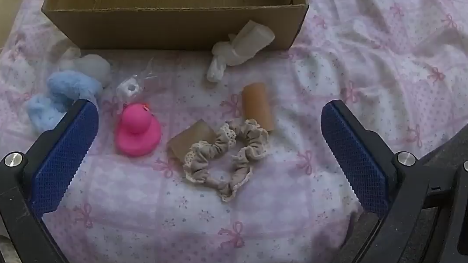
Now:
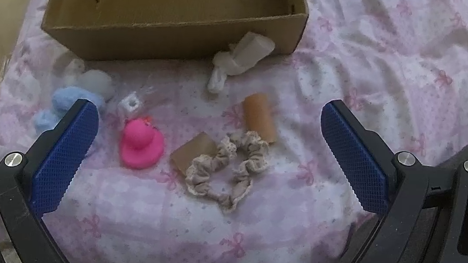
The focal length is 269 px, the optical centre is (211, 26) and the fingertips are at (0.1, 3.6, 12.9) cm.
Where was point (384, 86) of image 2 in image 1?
[379, 80]
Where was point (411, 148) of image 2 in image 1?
[408, 138]
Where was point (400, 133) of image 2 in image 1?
[396, 125]
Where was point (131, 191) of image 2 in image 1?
[127, 179]
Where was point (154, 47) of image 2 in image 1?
[154, 35]
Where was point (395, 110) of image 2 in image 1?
[391, 102]
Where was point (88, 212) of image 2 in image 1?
[79, 200]
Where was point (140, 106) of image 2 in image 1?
[139, 91]
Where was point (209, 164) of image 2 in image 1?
[208, 150]
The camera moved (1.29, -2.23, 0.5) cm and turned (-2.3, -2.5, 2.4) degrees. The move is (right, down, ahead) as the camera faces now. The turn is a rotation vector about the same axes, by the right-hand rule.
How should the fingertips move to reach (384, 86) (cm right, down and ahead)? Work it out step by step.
In image 1: (379, 80)
Lens distortion: too large to triangulate
Depth by eye ≈ 23.6 cm
Right of the camera ≈ 18.3 cm
Down from the camera ≈ 6.3 cm
From the fingertips = (right, down, depth) − fingertips = (18.3, 6.3, 23.6) − (0.1, 3.6, 12.9) = (18.2, 2.7, 10.7) cm
Would the fingertips close on that exact spot? no
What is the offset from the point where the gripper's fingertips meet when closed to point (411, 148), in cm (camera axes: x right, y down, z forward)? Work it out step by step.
In image 1: (408, 138)
Lens distortion: too large to triangulate
Depth by eye ≈ 17.9 cm
Right of the camera ≈ 18.7 cm
Down from the camera ≈ 11.3 cm
From the fingertips = (right, down, depth) − fingertips = (18.7, 11.3, 17.9) − (0.1, 3.6, 12.9) = (18.6, 7.7, 5.0) cm
Would the fingertips close on that exact spot? no
